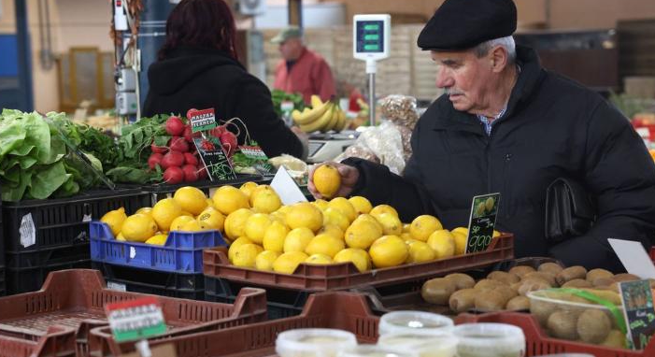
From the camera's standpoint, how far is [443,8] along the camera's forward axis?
11.7ft

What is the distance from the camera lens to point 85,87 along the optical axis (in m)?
15.8

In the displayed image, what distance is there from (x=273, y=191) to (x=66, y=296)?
708 mm

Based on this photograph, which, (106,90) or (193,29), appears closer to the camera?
(193,29)

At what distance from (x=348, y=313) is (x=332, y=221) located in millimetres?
578

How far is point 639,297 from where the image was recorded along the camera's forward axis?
220 cm

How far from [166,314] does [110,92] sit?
13851mm

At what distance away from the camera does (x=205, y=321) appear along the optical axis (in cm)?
262

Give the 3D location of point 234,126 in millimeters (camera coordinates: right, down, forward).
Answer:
(-456, -253, 5142)

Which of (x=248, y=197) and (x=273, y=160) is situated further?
(x=273, y=160)

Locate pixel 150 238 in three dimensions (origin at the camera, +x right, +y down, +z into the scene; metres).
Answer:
(-0.52, 0.18, 3.08)

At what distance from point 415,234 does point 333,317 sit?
65 centimetres

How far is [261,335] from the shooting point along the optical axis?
2390 mm

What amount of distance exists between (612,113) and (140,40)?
2.98m

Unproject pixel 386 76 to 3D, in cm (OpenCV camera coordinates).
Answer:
(63, -109, 1126)

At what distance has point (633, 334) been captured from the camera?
217cm

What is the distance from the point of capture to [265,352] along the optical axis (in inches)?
93.0

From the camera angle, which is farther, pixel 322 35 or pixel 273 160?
pixel 322 35

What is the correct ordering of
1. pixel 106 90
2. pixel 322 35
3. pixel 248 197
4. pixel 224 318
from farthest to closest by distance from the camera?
1. pixel 106 90
2. pixel 322 35
3. pixel 248 197
4. pixel 224 318

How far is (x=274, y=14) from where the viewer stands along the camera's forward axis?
56.8ft

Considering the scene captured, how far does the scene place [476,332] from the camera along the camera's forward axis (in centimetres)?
208

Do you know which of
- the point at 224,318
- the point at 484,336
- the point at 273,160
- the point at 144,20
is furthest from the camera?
the point at 144,20

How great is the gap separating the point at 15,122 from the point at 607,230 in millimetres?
1974
